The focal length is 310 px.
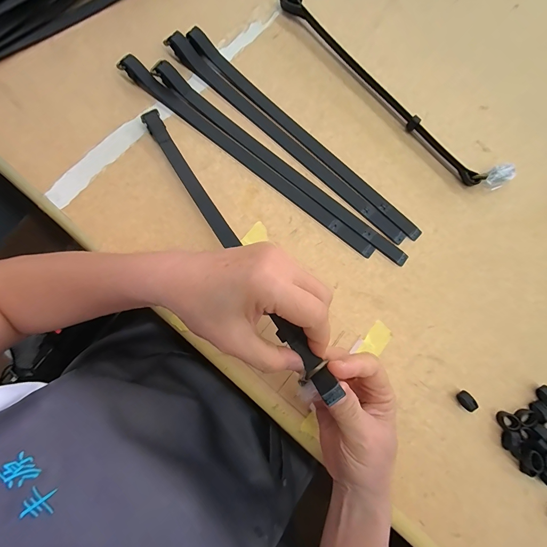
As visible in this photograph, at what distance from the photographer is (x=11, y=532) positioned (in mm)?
162

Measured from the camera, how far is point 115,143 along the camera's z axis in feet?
1.212

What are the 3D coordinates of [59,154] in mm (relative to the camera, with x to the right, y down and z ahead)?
(-248, -138, 363)

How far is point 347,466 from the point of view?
24.3 centimetres

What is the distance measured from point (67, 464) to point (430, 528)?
0.339 m

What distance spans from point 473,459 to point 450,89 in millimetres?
446

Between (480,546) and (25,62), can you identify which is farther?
(25,62)

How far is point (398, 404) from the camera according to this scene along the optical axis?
33.7 centimetres

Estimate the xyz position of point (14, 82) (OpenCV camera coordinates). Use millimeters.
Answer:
(-314, -231, 379)

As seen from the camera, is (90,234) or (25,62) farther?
(25,62)

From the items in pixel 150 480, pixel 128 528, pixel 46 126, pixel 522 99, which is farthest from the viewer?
pixel 522 99

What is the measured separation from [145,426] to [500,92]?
0.569m

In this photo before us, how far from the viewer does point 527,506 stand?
32.4 centimetres

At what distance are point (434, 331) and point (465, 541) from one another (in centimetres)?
20.7

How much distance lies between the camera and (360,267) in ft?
1.184

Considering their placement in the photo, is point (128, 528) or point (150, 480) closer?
point (128, 528)

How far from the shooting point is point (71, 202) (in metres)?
0.353

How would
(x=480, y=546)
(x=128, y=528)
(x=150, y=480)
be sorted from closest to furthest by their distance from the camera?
(x=128, y=528) → (x=150, y=480) → (x=480, y=546)

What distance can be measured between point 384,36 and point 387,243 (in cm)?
28.9

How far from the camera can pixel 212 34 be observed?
400 millimetres

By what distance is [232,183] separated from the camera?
1.211 feet

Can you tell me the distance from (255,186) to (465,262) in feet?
0.869

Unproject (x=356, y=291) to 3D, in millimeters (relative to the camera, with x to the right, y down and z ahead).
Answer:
(95, 21, 357)
